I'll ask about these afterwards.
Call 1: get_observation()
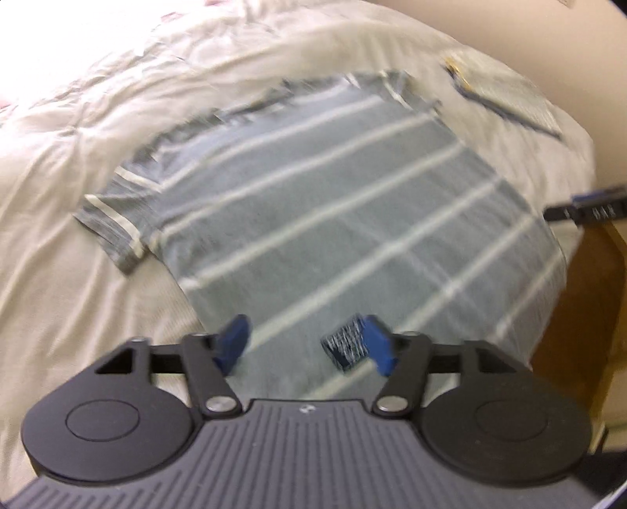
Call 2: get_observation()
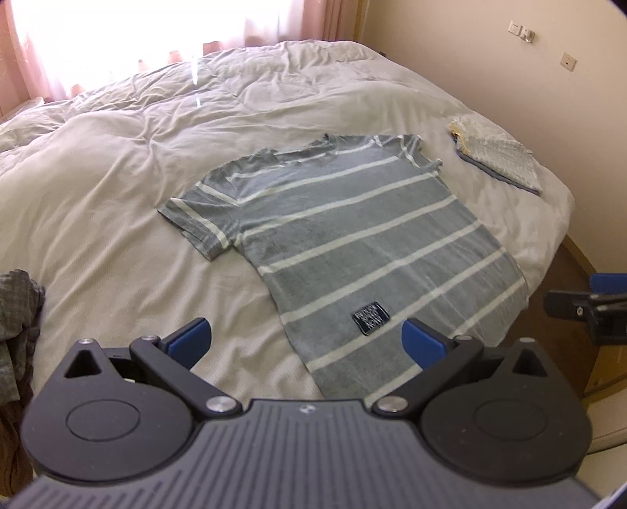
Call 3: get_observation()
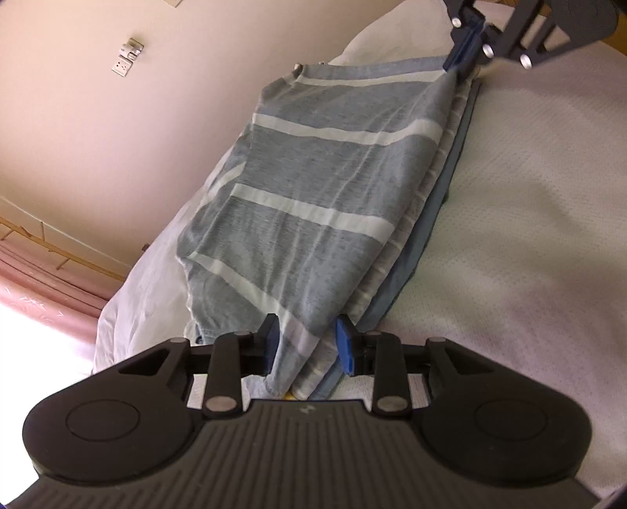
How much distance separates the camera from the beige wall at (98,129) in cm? 115 centimeters
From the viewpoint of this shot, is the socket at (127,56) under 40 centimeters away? No
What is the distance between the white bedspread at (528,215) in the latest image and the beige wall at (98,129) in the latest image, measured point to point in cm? 169 centimeters
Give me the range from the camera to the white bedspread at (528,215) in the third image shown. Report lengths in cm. 13 centimeters
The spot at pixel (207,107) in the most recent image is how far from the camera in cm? 121 centimeters
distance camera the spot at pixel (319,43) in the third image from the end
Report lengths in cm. 55 centimeters
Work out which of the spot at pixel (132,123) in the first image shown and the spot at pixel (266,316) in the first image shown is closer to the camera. The spot at pixel (266,316) in the first image shown
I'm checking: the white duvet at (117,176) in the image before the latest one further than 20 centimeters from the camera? Yes
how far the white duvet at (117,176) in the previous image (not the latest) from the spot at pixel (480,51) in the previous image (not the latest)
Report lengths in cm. 208 centimeters
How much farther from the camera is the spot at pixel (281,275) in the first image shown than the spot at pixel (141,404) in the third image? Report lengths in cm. 24 centimeters
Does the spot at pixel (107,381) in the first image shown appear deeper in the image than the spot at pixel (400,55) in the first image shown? No
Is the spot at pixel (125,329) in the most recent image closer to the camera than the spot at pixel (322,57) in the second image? Yes
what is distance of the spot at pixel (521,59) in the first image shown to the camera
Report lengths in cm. 102 centimeters
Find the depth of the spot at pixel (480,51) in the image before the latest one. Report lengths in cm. 134 centimeters
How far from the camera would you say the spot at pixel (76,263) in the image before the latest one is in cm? 32 centimeters
